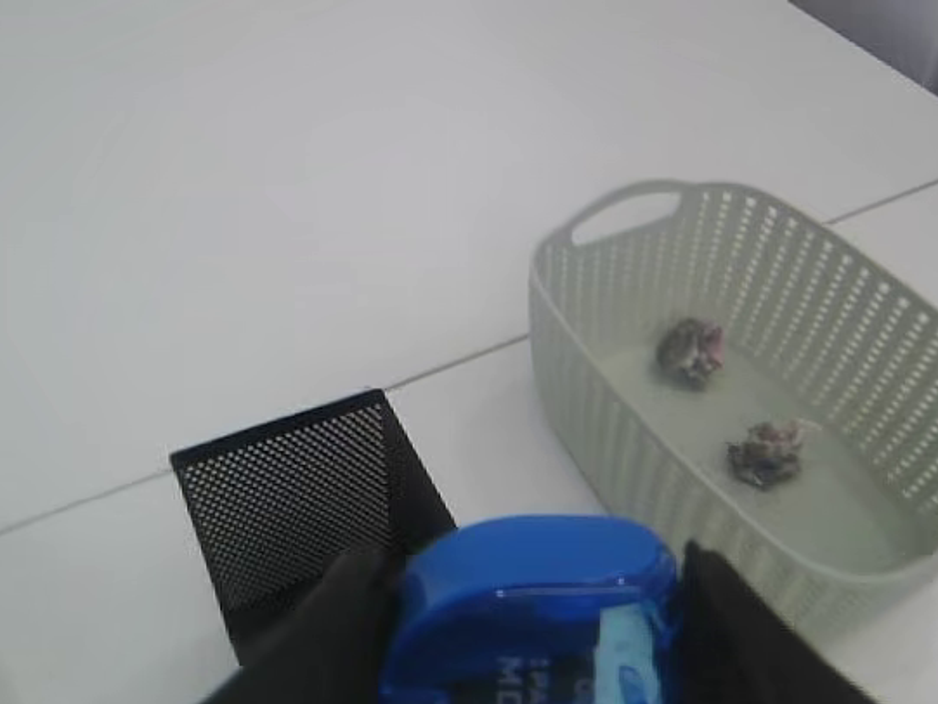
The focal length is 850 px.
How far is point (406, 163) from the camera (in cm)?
57.7
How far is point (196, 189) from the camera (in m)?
0.538
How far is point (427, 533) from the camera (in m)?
0.288
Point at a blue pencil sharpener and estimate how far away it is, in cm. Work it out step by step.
Location: (526, 652)
Endpoints: (385, 659), (668, 659)
Span in pixels = 668 - 385 = 283 px
Actual span ≈ 3.4 cm
Depth = focal length · actual span / span in pixels = 850 · 3.4 / 283 = 10.2 cm
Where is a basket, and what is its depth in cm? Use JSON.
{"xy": [935, 436], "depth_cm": 38.8}
